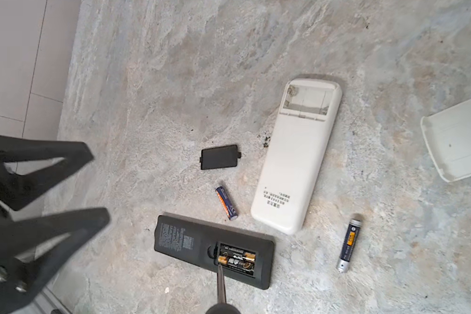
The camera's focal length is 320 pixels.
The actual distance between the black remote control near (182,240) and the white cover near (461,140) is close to 28 centimeters.
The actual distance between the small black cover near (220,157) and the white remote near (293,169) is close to 10 centimeters.
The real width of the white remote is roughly 5 centimeters.
